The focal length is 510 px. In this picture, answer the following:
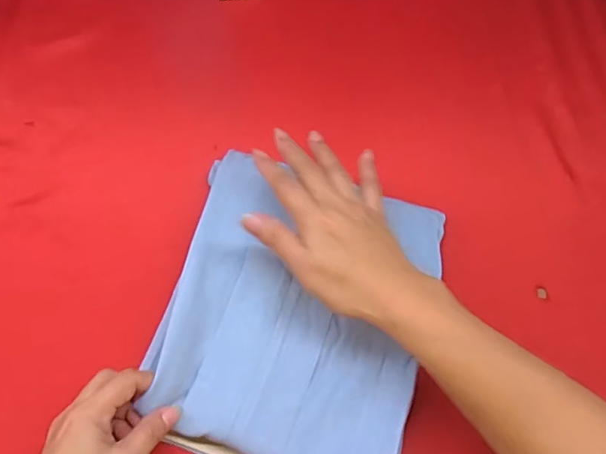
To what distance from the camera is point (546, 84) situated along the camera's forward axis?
1.896 feet

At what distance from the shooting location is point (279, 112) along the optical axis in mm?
565

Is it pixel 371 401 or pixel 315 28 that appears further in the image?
pixel 315 28

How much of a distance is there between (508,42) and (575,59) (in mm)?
77

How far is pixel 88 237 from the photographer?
46.9 cm

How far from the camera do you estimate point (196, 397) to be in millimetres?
376

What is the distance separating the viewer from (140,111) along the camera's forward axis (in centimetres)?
52.6

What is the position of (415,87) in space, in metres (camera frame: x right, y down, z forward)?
(0.121, -0.155, 0.572)

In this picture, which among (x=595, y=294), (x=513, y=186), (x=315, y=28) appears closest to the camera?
(x=595, y=294)

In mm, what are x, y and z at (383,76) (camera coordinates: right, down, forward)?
(88, -169, 577)

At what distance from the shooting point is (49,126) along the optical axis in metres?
0.492

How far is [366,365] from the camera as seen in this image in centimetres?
39.6

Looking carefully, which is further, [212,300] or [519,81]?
[519,81]

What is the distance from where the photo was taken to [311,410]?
377 mm

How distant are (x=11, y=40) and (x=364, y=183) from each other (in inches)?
16.45

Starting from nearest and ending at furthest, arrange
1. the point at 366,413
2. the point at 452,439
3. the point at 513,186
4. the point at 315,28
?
1. the point at 366,413
2. the point at 452,439
3. the point at 513,186
4. the point at 315,28

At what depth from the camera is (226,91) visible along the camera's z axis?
0.559 metres

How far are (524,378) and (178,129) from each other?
15.43 inches

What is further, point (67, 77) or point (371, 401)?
point (67, 77)

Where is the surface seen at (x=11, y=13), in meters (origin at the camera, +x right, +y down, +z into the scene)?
(-0.325, -0.237, 0.540)

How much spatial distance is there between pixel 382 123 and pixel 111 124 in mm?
292

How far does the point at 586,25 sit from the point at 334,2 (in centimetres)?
29.2

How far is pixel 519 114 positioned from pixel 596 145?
3.13 inches
